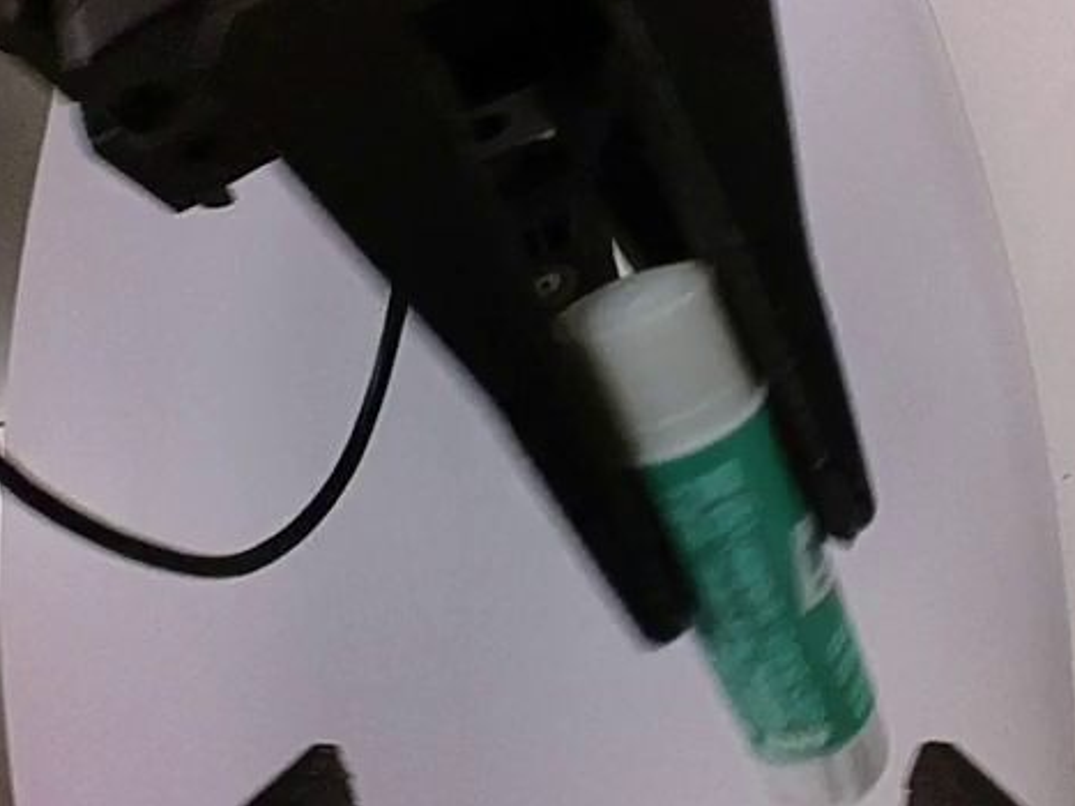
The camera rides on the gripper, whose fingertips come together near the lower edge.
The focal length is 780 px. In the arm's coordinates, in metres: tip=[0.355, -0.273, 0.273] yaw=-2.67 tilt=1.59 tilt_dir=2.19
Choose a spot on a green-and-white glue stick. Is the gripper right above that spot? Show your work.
Green-and-white glue stick: pixel (779, 668)
Where the gripper would land: (811, 780)
Error right in the image: about -0.020 m
Error up in the image: about -0.004 m
Image right, in the arm's axes = (cos(yaw), sin(yaw)) = (cos(-2.67), sin(-2.67)) = (-0.891, -0.454)
Image up, in the arm's axes = (-sin(yaw), cos(yaw)) = (0.454, -0.891)
Move = error right * image right + error up * image up = -0.020 * (-0.891, -0.454) + (-0.004) * (0.454, -0.891) = (0.016, 0.013) m
New position = tip + move = (0.355, -0.273) + (0.016, 0.013) = (0.371, -0.260) m
Distance to move = sqrt(0.016^2 + 0.013^2) = 0.021 m
Lined up (within 0.02 m)? 0.021 >= 0.02, so no
